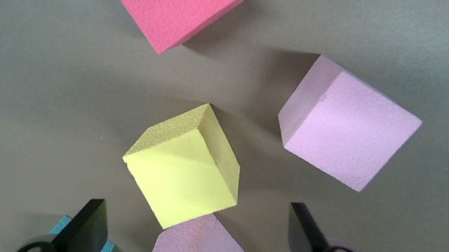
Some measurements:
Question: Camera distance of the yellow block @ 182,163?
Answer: 21.2 centimetres

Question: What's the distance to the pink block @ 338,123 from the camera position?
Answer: 19.0 centimetres

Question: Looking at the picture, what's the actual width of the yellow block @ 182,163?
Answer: 7.8 centimetres

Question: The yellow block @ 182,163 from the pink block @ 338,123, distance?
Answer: 10.5 centimetres

